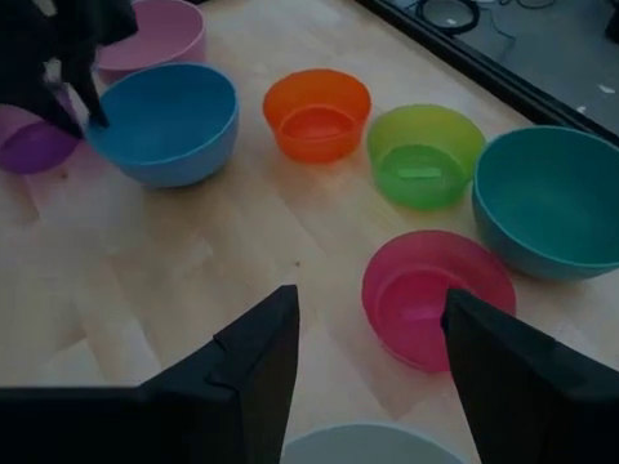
I'm trying to figure out if the spot at (542, 358) or the spot at (476, 76) is closer to the camera. Which? Tell me briefly. That's the spot at (542, 358).
The spot at (173, 215) is how far from the camera, in cm? Tell me briefly. Roughly 44.2 cm from the viewpoint.
Tell me how far into the scene the spot at (84, 206) sits, measured from the camera. Use cm. Tell me briefly. That's 45.9 cm.
Any idea how far the spot at (476, 76) is from the spot at (391, 164), in cm? Tell me briefly. Somewhere around 18.7 cm.
depth of the spot at (275, 19)
Use cm. Tell me briefly. The camera is 64.0 cm from the spot at (275, 19).
please estimate depth for the spot at (72, 157)
Use cm. Tell me briefly. The spot at (72, 157) sits about 50.2 cm away.
Next, the distance between the spot at (72, 157) and the spot at (173, 215). Use cm. Tell me briefly. Close to 16.4 cm.
